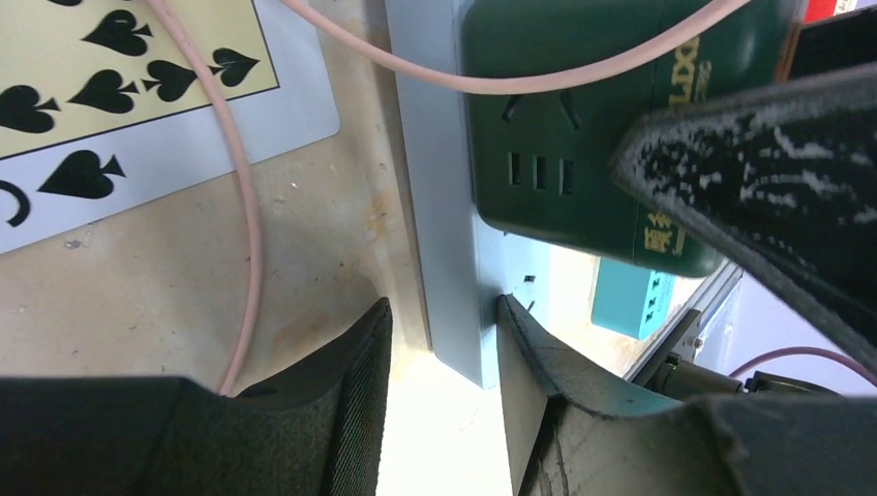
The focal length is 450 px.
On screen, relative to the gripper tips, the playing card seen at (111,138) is higher.
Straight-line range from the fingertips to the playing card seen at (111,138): 9.9 cm.
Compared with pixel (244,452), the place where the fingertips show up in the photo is higher.
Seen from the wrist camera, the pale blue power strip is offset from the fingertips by 11.1 cm to the right.
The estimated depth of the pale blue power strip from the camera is 26.3 cm.
